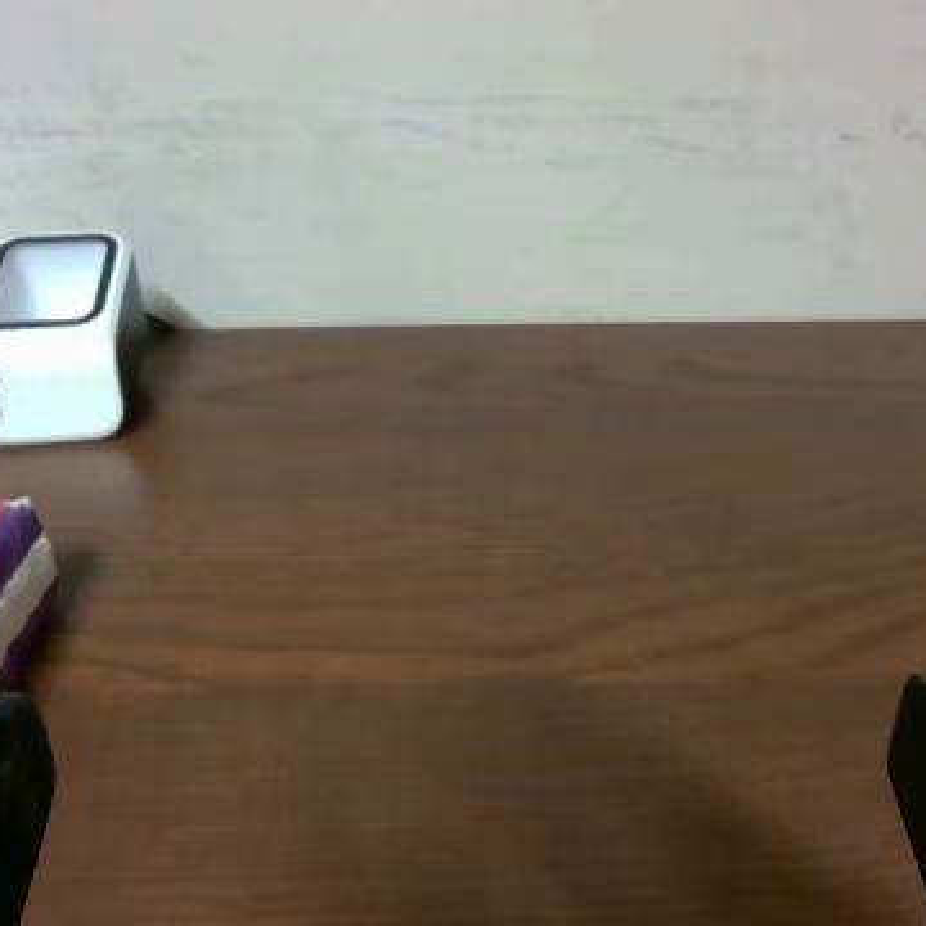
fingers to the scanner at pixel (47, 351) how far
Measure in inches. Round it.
17
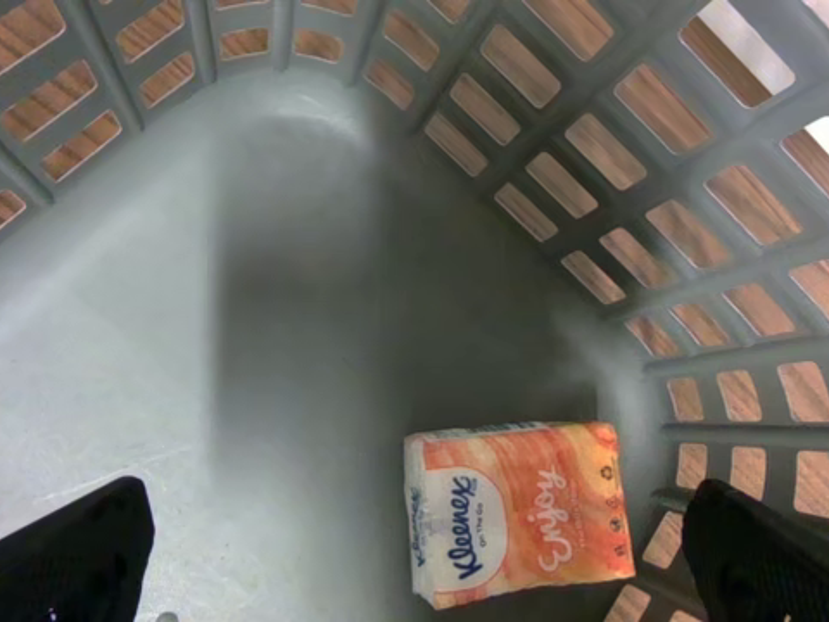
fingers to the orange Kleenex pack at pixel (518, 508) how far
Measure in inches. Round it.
4
